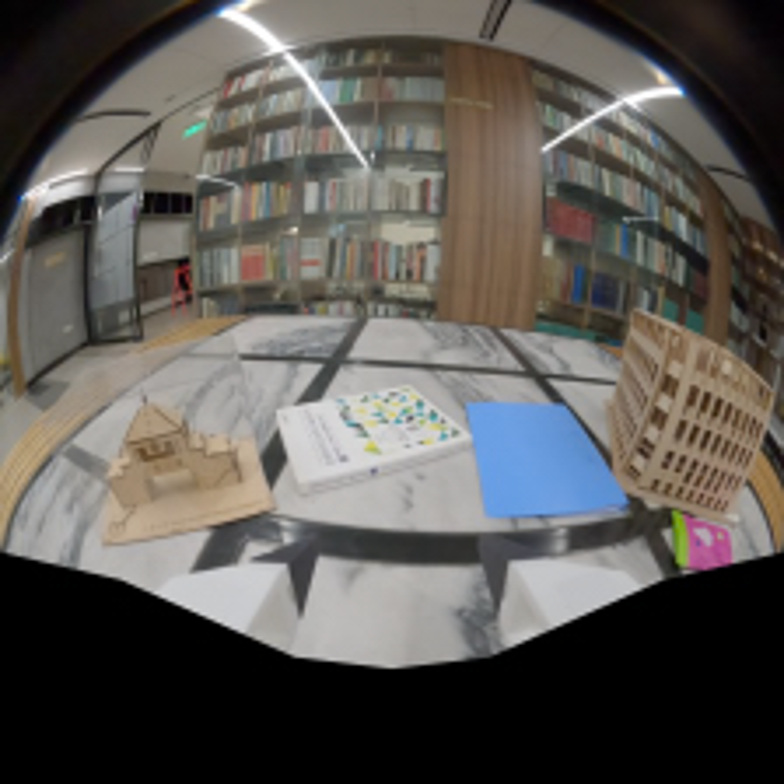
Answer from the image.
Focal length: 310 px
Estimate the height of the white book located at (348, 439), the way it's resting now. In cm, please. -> 2.3
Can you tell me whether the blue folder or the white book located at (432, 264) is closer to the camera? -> blue folder
